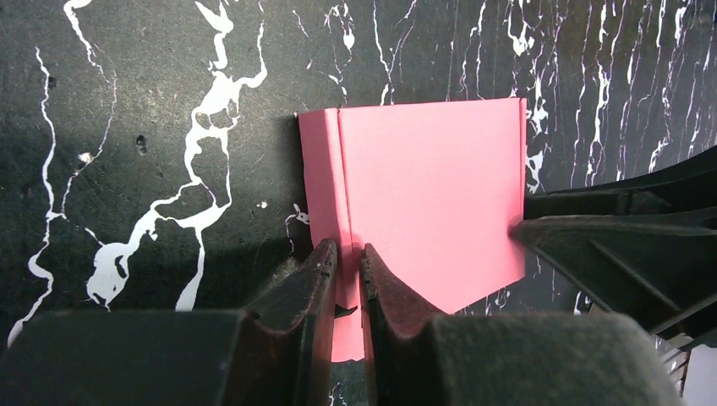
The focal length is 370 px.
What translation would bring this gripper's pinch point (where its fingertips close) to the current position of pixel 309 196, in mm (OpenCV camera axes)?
(-16, -22, 7)

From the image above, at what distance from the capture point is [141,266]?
126 millimetres

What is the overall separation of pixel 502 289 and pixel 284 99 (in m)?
0.202

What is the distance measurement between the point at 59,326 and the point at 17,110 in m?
0.106

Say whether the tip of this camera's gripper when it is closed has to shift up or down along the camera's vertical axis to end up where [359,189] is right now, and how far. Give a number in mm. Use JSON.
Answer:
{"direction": "up", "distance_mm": 25}

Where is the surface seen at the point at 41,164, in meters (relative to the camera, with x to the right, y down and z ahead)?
(-0.092, -0.012, 0.107)

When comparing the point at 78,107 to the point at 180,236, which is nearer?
the point at 78,107

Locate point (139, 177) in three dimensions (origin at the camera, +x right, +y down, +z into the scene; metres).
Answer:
(-0.072, -0.010, 0.122)

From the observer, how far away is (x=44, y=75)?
0.105 meters

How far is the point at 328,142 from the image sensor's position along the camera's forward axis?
13.7 centimetres

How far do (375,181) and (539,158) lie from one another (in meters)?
0.173

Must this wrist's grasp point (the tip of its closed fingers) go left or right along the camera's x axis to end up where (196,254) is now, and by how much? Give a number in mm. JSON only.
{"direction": "left", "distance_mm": 56}

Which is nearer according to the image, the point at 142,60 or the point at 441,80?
the point at 142,60

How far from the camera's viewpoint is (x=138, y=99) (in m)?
0.119

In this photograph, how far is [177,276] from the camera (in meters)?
0.134

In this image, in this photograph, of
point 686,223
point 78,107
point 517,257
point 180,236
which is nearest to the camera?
point 78,107

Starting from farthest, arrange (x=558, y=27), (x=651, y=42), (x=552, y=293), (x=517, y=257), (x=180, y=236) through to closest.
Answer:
(x=651, y=42) → (x=552, y=293) → (x=558, y=27) → (x=517, y=257) → (x=180, y=236)

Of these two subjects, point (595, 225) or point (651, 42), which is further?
point (651, 42)

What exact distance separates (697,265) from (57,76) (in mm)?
265

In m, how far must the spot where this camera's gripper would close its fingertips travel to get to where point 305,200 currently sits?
0.029

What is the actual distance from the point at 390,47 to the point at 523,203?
0.117 metres

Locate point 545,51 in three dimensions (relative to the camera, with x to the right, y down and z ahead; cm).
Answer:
(13.5, -10.8, 25.2)

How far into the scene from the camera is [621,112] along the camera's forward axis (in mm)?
339

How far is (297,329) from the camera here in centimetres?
6.3

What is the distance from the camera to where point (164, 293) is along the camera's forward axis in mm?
132

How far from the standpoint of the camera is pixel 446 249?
7.02 inches
